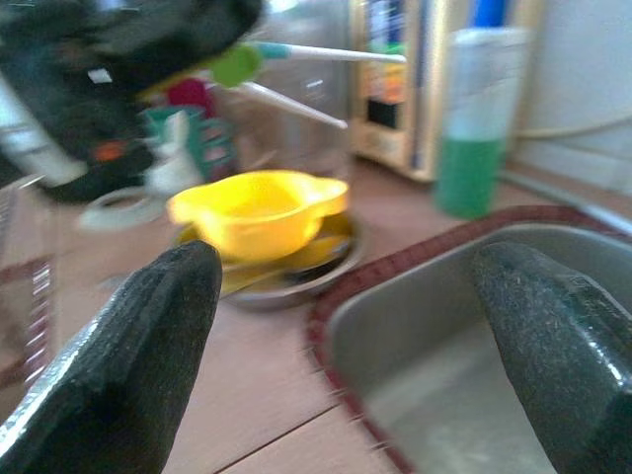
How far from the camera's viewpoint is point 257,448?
204mm

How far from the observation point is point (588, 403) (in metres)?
0.061

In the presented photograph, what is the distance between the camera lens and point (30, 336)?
0.960 feet

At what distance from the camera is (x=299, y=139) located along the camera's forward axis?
44.7 cm

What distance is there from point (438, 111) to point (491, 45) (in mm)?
77

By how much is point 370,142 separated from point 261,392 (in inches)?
13.58

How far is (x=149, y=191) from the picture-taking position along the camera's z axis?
47.8 centimetres

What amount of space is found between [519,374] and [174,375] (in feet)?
0.220

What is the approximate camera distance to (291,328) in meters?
0.275

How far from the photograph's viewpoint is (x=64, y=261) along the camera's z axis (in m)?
0.374

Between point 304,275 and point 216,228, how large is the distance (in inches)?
2.99

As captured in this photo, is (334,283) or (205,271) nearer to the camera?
(205,271)

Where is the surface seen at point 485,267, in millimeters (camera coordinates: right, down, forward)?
(40, 9, 93)

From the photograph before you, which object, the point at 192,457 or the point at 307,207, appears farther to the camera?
the point at 307,207

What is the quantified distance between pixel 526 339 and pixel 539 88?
49.7cm

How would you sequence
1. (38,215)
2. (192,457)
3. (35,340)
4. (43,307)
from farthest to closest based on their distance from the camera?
1. (38,215)
2. (43,307)
3. (35,340)
4. (192,457)

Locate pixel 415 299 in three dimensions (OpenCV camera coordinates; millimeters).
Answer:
(91, 64, 366)

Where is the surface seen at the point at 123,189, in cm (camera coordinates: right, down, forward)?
(-23.5, -5.1, 47.7)

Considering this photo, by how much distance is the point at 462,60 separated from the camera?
336 millimetres

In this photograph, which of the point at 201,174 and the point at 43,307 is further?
the point at 201,174

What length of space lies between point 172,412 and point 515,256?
7.6 cm

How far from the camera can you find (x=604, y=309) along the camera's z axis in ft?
0.211

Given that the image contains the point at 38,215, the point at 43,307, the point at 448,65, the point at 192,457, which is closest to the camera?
the point at 192,457
